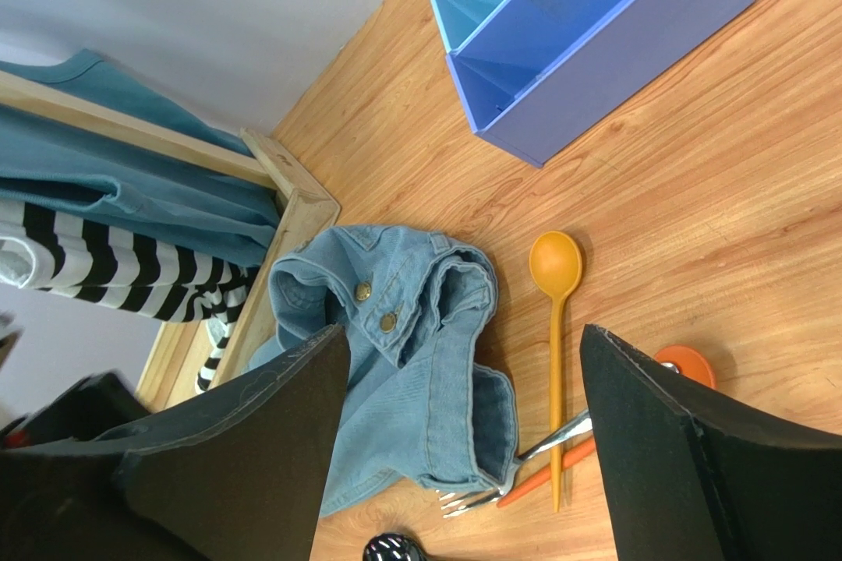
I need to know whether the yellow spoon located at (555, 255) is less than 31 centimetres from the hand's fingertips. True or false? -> True.
